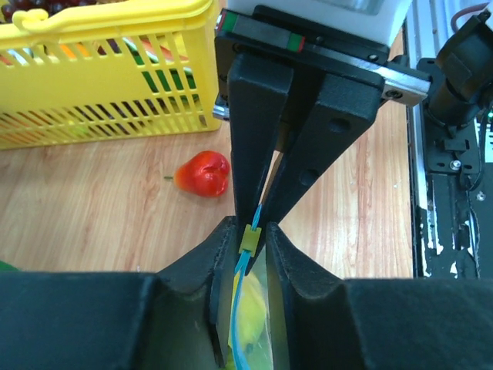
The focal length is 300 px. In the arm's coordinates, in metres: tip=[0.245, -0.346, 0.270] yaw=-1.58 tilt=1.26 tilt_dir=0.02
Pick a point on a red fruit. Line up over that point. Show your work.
Red fruit: at (202, 176)
Where the gripper would land: (250, 226)
Error right in the image ≈ -0.086 m
Error up in the image ≈ 0.117 m
Image right, in the arm's axes = (cos(yaw), sin(yaw)) = (cos(-1.58), sin(-1.58)) = (-0.009, -1.000)
Image up, in the arm's axes = (-sin(yaw), cos(yaw)) = (1.000, -0.009)
Move = error right × image right + error up × image up = -0.086 × (-0.009, -1.000) + 0.117 × (1.000, -0.009) = (0.118, 0.085) m
Goal = tip + move = (0.245, -0.346) + (0.118, 0.085) = (0.363, -0.261) m
Distance to move = √(0.118² + 0.085²) = 0.145 m
Lined up to begin with (within 0.02 m)? 0.145 ≥ 0.02, so no
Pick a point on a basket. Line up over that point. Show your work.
Basket: at (117, 69)
Where the gripper would land: (250, 226)
Error right in the image ≈ -0.152 m
Error up in the image ≈ 0.187 m
Image right, in the arm's axes = (cos(yaw), sin(yaw)) = (cos(-1.58), sin(-1.58)) = (-0.009, -1.000)
Image up, in the arm's axes = (-sin(yaw), cos(yaw)) = (1.000, -0.009)
Move = error right × image right + error up × image up = -0.152 × (-0.009, -1.000) + 0.187 × (1.000, -0.009) = (0.188, 0.150) m
Goal = tip + move = (0.245, -0.346) + (0.188, 0.150) = (0.433, -0.196) m
Distance to move = √(0.188² + 0.150²) = 0.241 m
Lined up to begin with (within 0.02 m)? 0.241 ≥ 0.02, so no
